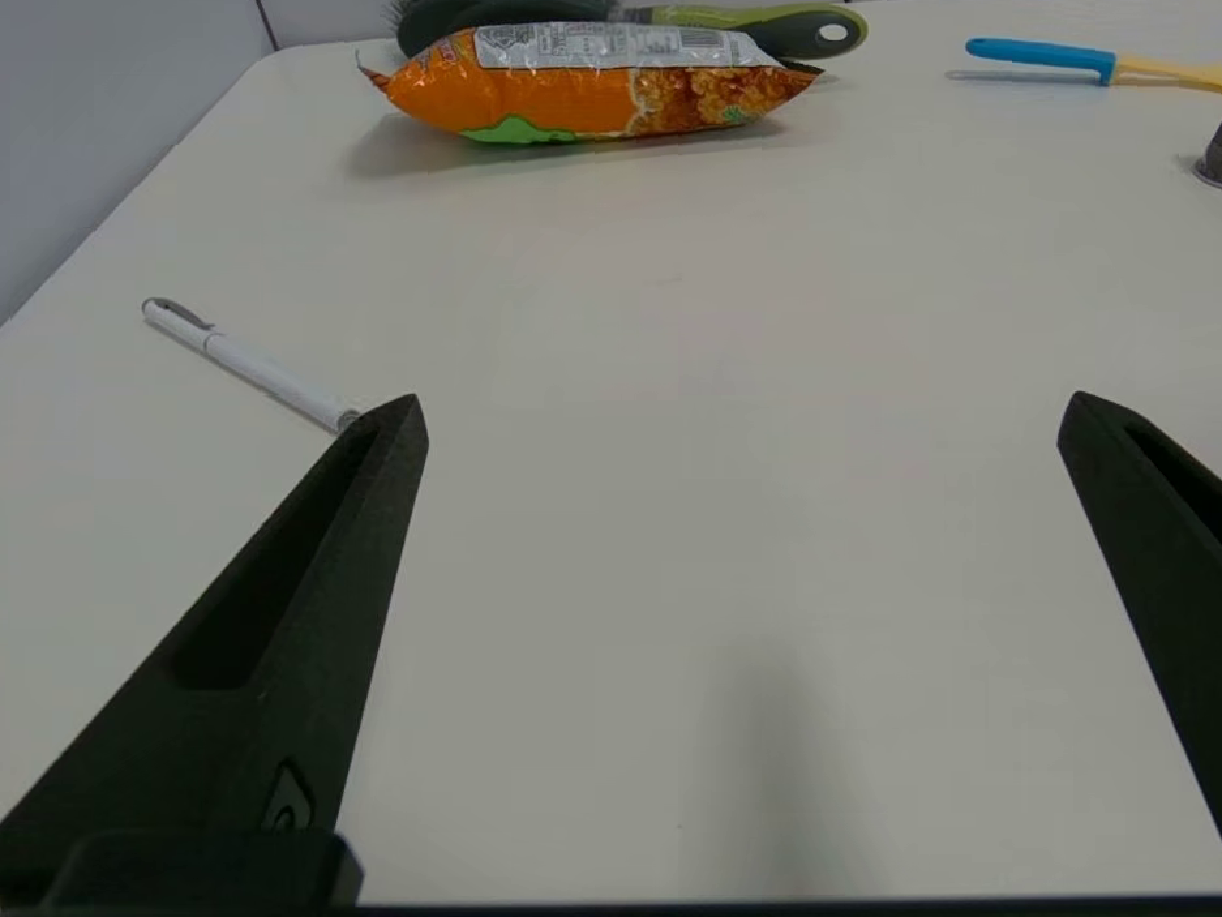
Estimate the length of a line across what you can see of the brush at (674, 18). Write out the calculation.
Physical size ≈ 27.4 cm
Edges: (391, 16), (862, 20)
Apparent size = √((862 − 391)² + (20 − 16)²) = 471 px
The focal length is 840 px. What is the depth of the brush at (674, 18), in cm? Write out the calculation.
Depth = focal length × physical size / apparent size = 840 × 27.4 / 471 = 48.9 cm
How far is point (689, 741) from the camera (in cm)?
19.1
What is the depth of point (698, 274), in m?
0.338
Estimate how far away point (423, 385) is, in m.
0.296
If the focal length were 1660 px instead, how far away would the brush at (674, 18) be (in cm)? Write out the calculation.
Depth = focal length × physical size / apparent size = 1660 × 27.4 / 471 = 96.6 cm
